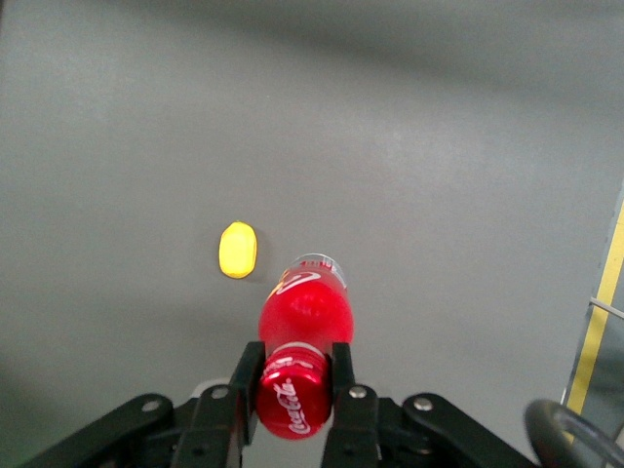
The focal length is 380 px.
the lemon at [237, 250] end-to-end length: 8.2 centimeters.
the lemon at [237, 250] width (real): 5.3 centimeters.
less depth (the bottle at [303, 314] vs the lemon at [237, 250]): The bottle.
